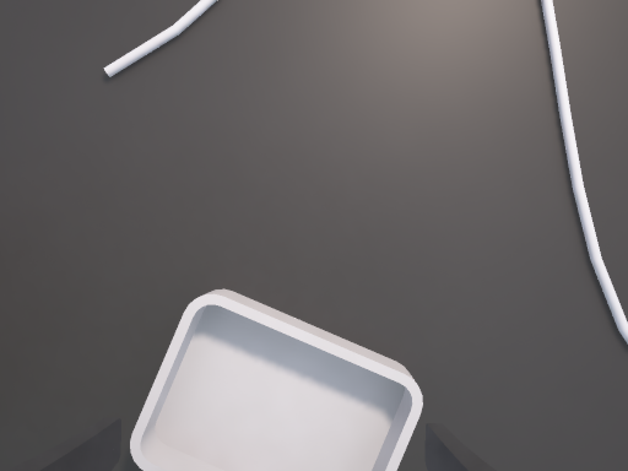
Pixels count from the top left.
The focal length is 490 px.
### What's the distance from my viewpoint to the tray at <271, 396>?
24.7 centimeters.

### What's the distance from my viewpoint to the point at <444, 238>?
25.0 centimeters.

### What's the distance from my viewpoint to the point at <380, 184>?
25.1 centimeters.

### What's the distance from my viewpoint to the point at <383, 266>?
25.0 centimeters.

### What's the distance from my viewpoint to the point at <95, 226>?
25.2 centimeters.

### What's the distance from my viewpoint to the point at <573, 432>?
24.9 centimeters.

